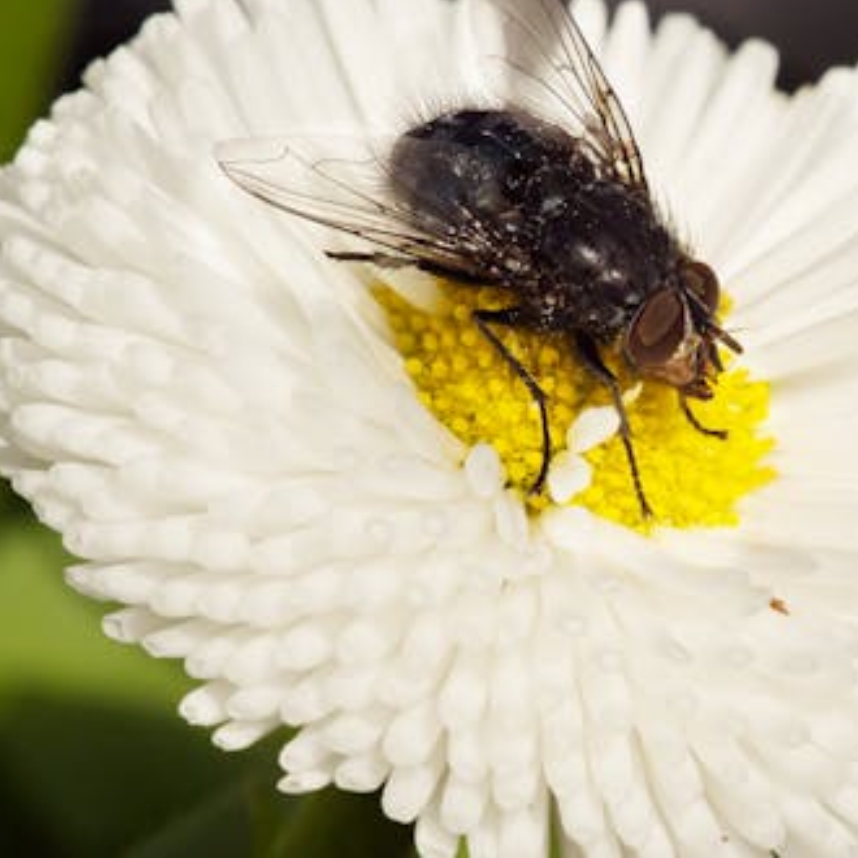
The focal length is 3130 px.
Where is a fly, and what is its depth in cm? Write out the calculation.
Pixel: (523, 206)
Edge pixels: (222, 144), (721, 367)
Apparent size = sqrt((721 - 222)^2 + (367 - 144)^2) = 547 px
Physical size: about 1.2 cm
Depth = focal length * physical size / apparent size = 3130 * 1.2 / 547 = 6.9 cm
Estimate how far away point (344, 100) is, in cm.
7.2
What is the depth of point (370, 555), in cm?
6.4
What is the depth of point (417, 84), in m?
0.073
